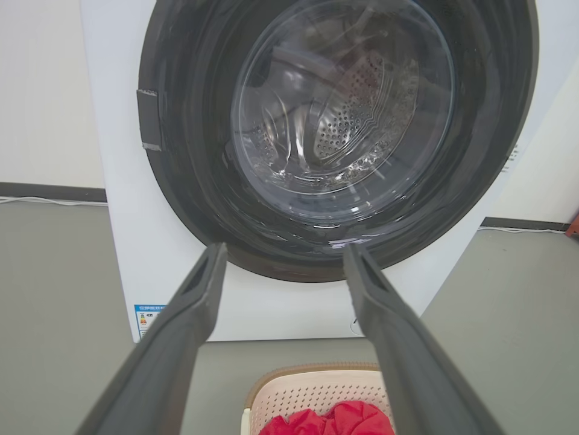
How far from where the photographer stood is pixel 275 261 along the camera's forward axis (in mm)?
458

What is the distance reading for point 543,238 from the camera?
1324mm

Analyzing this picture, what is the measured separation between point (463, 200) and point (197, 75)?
43.1 centimetres

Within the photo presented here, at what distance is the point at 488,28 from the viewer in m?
0.349

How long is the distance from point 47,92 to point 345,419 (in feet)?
3.762

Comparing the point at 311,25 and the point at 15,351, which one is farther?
the point at 15,351

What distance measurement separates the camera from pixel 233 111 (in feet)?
1.228

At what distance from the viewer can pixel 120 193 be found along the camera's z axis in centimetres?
40.0

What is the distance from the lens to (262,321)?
22.57 inches

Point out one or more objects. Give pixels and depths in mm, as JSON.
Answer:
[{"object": "laundry basket", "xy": [314, 386], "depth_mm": 469}]

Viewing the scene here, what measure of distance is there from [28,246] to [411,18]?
1.009 meters

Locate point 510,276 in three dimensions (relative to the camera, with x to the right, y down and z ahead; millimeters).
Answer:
(777, 207, 1009)

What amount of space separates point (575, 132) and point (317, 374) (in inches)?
54.21

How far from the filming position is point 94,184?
1.042 m

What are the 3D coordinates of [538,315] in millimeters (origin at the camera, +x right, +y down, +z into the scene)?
(762, 298, 862)

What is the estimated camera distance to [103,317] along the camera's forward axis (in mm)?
632

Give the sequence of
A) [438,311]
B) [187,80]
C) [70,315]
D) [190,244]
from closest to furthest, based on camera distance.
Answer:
[187,80]
[190,244]
[70,315]
[438,311]

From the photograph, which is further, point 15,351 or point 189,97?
point 15,351
